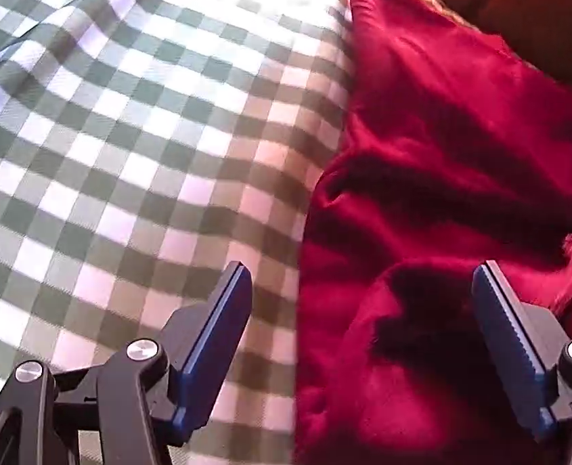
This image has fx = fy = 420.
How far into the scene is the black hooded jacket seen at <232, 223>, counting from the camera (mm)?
not visible
depth of the green-and-white checked bedcover seen at <35, 93>
[mm]
169 mm
i need the depth for the dark red garment seen at <468, 201>
[mm]
210 mm
